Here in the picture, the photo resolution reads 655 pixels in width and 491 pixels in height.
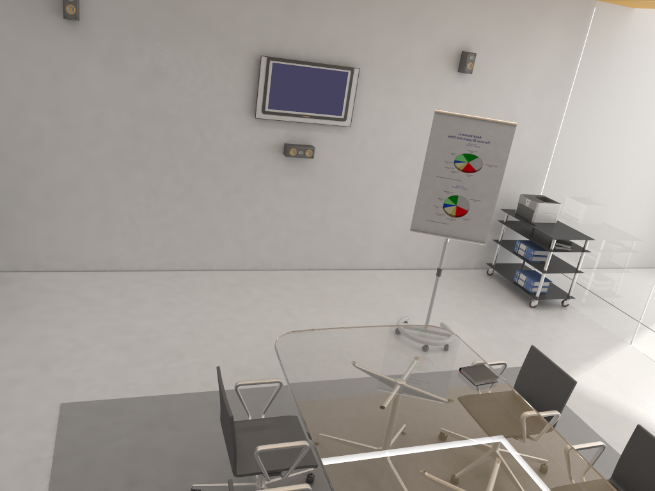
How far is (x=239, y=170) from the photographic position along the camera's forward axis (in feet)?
18.8

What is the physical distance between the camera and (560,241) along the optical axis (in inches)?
245

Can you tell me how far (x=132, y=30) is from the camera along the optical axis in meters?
4.95

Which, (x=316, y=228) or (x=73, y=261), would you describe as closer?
(x=73, y=261)

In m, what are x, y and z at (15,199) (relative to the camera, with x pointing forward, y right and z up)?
(5.18, -2.85, 0.42)

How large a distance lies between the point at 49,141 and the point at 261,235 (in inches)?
87.2

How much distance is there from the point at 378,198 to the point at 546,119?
7.41ft

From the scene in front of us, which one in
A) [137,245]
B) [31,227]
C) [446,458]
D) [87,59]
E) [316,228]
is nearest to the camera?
[446,458]

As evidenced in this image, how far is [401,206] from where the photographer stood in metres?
6.52

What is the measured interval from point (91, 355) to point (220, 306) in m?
1.32

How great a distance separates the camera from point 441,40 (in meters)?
5.90

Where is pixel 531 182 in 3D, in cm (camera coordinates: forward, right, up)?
(700, 252, 78)

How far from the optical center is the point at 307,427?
283 cm

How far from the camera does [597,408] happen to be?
15.3 feet

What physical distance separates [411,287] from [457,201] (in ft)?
5.92

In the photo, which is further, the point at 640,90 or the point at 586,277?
the point at 586,277

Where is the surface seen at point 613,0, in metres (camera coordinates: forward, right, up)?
(6.09, 3.07, 2.63)

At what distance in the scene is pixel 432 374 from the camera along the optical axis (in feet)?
11.3

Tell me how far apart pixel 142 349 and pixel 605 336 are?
4612mm

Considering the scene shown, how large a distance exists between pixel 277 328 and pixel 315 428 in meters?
2.35

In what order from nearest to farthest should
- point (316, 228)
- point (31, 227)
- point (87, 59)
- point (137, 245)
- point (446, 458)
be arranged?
point (446, 458) → point (87, 59) → point (31, 227) → point (137, 245) → point (316, 228)

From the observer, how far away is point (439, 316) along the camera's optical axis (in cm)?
582

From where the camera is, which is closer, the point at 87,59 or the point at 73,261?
the point at 87,59
